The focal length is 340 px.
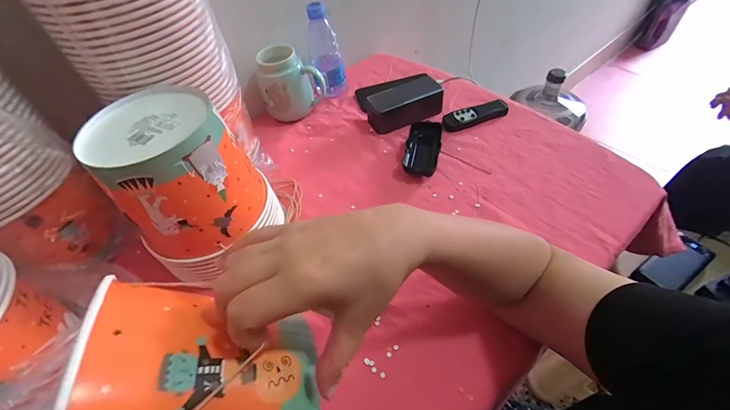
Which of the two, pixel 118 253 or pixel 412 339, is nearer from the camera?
pixel 412 339

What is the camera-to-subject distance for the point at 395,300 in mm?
398

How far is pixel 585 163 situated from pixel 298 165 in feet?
1.47

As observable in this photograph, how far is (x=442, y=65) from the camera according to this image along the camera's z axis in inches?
43.78

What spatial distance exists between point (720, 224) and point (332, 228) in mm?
1161

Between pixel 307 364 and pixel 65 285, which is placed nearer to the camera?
pixel 307 364

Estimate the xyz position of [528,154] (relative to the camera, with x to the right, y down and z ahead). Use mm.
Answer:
(258, -80, 536)

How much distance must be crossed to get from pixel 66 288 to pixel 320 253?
36.4 centimetres

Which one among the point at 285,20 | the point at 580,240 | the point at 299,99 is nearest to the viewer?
the point at 580,240

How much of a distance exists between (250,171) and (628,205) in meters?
0.51

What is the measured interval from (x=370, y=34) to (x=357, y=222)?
46.95 inches

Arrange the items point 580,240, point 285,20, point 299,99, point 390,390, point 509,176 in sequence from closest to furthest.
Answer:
point 390,390 → point 580,240 → point 509,176 → point 299,99 → point 285,20

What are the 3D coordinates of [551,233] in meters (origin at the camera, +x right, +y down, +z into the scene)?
(0.244, 0.037, 0.445)

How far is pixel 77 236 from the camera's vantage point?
43.1 centimetres

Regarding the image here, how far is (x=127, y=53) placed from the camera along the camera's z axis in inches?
14.08

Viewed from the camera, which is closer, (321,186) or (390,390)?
(390,390)

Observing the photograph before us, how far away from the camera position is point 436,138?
551mm

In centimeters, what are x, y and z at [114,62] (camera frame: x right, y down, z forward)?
(-26.3, -15.0, 35.7)

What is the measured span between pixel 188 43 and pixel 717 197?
118.6cm

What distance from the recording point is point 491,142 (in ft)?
1.83

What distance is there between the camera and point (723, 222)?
877 mm

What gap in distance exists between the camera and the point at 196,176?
1.083 feet

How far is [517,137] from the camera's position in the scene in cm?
56.5
